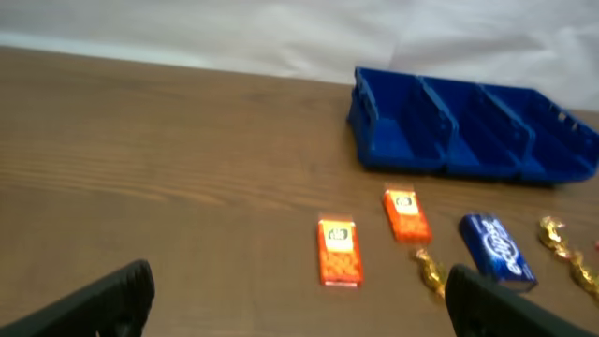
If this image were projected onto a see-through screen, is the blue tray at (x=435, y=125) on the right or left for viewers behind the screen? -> Left.
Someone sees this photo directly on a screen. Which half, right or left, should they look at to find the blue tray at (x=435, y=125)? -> Right.
